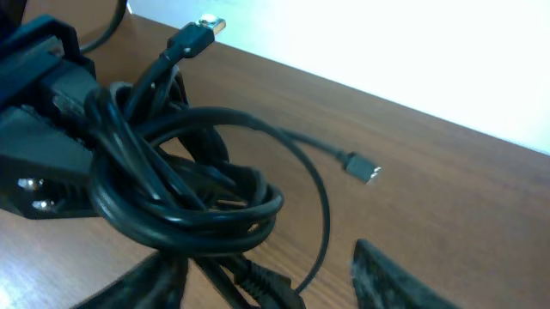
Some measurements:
> How far does the camera sit from the spot at (449, 74)?
Approximately 49.3 cm.
> Depth of the spot at (57, 21) from the viewer?
It's roughly 13.5 cm from the lens.
> farther from camera: the spot at (397, 211) or the spot at (391, 120)?
The farther one is the spot at (391, 120).
> what depth is the spot at (95, 122) at
I'd estimate 9.6 cm.
